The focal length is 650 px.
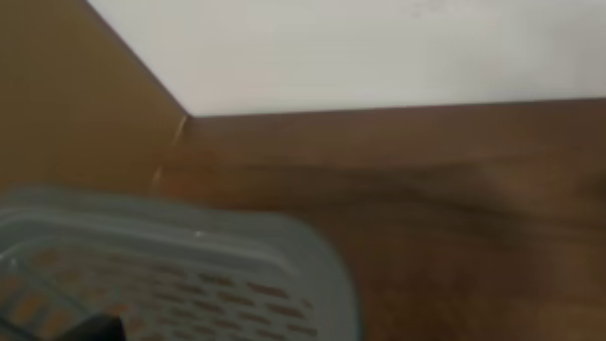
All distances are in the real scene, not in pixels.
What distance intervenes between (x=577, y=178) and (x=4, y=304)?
45.4 centimetres

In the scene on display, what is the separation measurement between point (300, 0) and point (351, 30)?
0.190 ft

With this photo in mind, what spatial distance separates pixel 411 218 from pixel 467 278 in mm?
86

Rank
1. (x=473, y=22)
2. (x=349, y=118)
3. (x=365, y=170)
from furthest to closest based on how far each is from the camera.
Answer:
(x=349, y=118) → (x=365, y=170) → (x=473, y=22)

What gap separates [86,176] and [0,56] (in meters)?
0.152

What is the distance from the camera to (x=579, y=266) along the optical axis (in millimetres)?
514

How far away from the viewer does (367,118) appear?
2.347ft

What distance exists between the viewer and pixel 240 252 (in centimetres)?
31.5

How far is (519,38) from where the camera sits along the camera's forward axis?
0.566m

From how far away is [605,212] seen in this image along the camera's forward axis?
53.0 centimetres

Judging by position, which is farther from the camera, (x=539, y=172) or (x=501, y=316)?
(x=539, y=172)

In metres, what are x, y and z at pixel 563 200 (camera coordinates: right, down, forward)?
(0.230, 0.027, 0.553)

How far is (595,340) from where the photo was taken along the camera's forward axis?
47.8cm

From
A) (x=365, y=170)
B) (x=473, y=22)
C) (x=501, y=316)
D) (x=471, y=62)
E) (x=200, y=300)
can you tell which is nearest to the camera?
(x=200, y=300)

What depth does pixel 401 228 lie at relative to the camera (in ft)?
2.017

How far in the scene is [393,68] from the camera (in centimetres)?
65.5

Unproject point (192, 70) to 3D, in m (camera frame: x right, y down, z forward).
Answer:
(-0.126, -0.117, 0.767)

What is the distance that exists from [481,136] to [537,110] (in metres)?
0.061

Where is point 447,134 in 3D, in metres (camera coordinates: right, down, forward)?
(0.149, -0.037, 0.652)

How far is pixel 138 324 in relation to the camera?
0.496m

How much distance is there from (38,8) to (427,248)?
0.445m

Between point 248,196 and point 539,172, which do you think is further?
point 248,196

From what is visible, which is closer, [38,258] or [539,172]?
[38,258]
